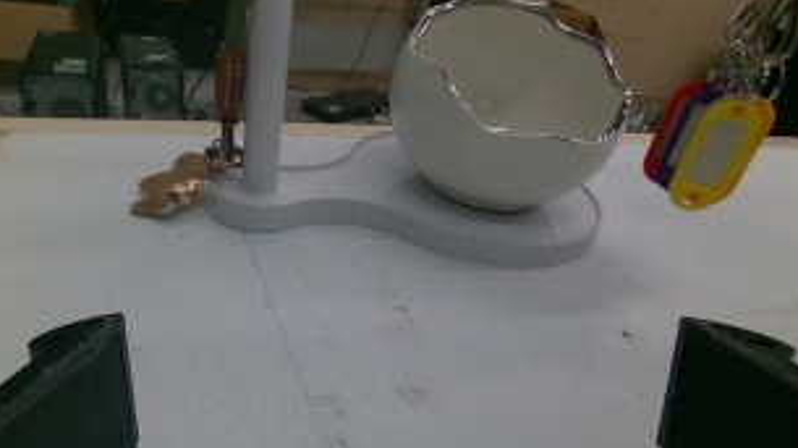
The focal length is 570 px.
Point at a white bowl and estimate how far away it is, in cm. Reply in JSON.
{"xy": [508, 87], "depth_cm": 37.3}
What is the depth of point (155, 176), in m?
0.32
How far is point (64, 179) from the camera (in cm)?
32.3
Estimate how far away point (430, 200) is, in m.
0.34
